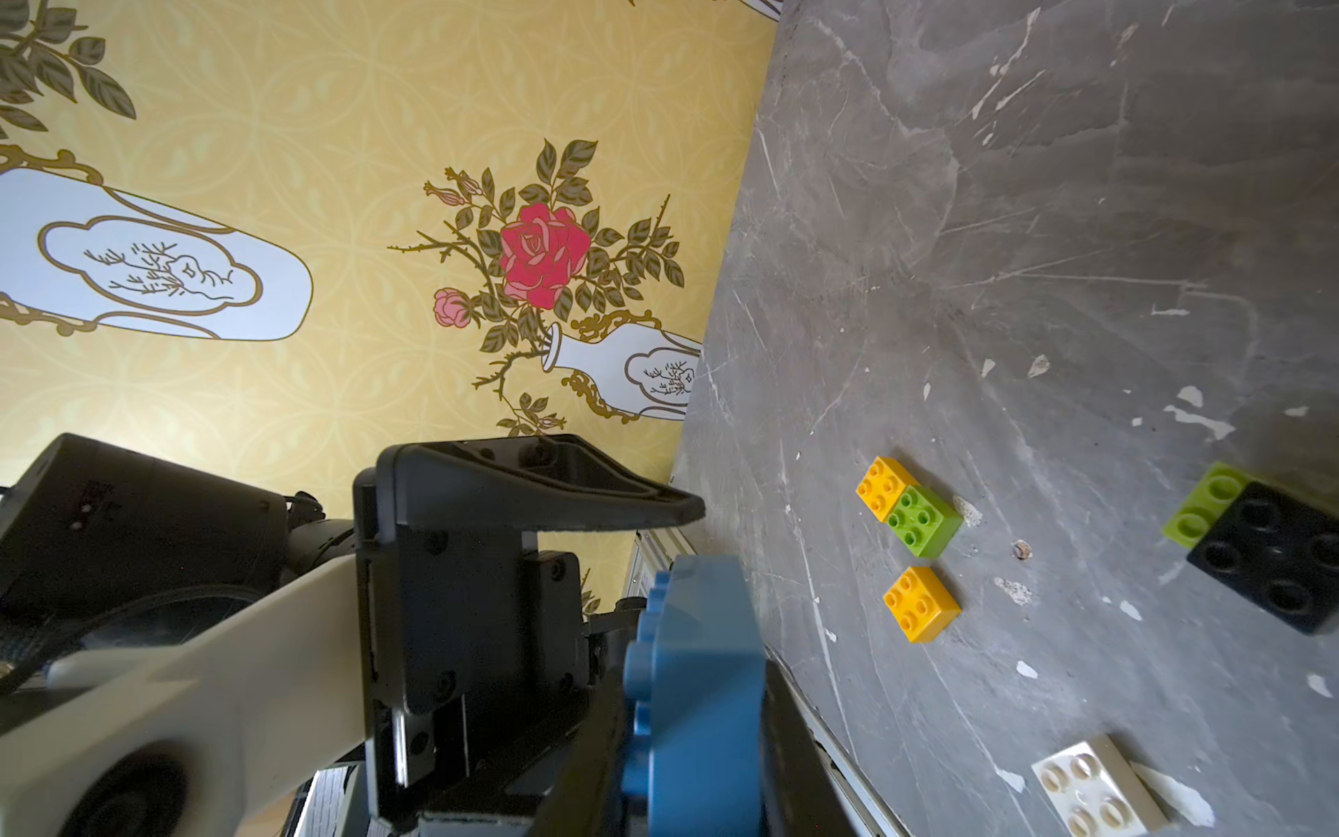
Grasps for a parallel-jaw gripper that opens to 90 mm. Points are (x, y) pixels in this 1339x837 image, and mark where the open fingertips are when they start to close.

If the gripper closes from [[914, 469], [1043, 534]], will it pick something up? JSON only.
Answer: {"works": false, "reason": "finger_hits_object"}

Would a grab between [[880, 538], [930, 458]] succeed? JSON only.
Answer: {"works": true}

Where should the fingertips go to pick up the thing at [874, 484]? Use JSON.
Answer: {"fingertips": [[891, 539], [932, 470]]}

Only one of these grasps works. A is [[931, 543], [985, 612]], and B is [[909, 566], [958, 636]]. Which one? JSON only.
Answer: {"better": "B", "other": "misses"}

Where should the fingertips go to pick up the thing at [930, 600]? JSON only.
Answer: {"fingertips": [[893, 568], [960, 656]]}

